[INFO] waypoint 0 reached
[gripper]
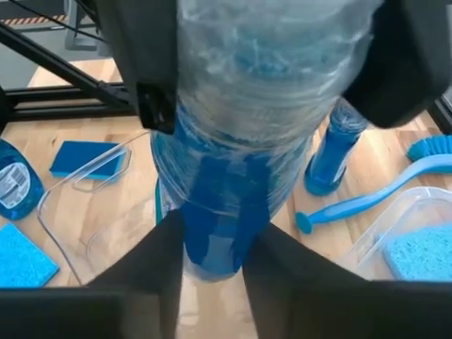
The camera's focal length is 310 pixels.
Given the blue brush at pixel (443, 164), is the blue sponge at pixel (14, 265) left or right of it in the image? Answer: left
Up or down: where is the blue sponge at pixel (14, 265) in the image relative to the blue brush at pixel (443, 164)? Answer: down
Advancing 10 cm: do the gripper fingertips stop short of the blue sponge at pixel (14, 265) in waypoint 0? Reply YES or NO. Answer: YES
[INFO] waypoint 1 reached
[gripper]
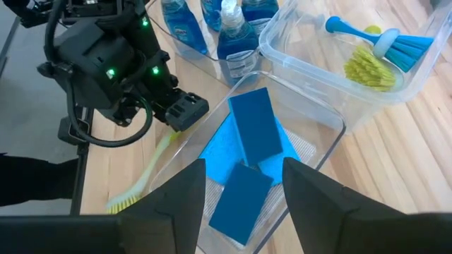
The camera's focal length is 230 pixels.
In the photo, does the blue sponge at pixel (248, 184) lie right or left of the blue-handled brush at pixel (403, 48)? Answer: left
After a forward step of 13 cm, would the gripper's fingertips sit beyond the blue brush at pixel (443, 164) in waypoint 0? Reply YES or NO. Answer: NO
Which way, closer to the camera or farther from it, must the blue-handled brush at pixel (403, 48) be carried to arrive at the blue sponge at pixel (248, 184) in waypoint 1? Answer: farther
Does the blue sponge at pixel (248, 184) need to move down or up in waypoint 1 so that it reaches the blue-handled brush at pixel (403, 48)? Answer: up
